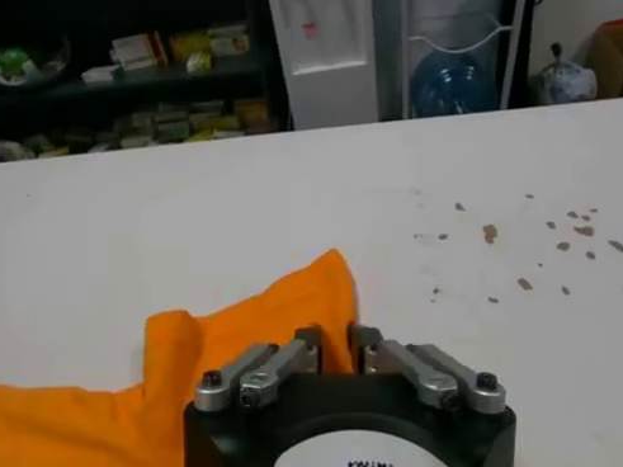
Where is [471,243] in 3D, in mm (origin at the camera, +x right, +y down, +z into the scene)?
(102, 6, 265)

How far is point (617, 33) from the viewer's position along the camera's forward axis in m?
1.47

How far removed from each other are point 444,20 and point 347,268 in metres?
1.57

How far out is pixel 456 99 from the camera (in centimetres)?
139.0

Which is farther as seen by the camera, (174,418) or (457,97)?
(457,97)

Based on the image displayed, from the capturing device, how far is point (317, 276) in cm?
26.2

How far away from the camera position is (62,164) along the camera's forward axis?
432mm

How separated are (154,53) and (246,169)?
1.47 metres

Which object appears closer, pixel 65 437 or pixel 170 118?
pixel 65 437

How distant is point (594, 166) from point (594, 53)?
62.48 inches

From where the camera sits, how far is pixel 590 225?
10.21 inches

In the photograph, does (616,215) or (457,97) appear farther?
(457,97)

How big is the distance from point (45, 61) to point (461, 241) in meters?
1.85

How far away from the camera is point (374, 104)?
1.40m

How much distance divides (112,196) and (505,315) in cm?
32.7

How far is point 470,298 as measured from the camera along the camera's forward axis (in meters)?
0.23

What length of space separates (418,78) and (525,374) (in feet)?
4.63

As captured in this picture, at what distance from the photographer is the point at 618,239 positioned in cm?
24.8

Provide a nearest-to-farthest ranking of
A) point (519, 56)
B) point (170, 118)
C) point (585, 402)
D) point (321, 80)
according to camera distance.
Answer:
point (585, 402) → point (321, 80) → point (519, 56) → point (170, 118)

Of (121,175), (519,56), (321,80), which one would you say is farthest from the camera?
(519,56)

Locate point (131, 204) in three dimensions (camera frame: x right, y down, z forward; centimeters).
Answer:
(-15.3, -2.4, 35.8)

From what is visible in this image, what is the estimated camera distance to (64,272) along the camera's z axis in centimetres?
30.8

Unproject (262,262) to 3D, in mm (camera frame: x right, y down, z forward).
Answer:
(-33, 19, 283)
